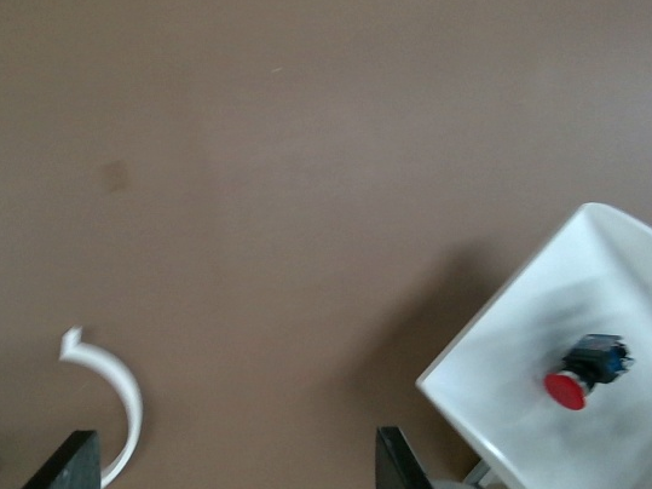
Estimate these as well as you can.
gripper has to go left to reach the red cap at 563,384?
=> no
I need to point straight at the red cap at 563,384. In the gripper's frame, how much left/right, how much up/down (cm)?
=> Shift 28.8cm right and 7.8cm down.
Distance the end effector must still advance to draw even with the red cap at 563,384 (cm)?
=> About 27.1cm, forward only.
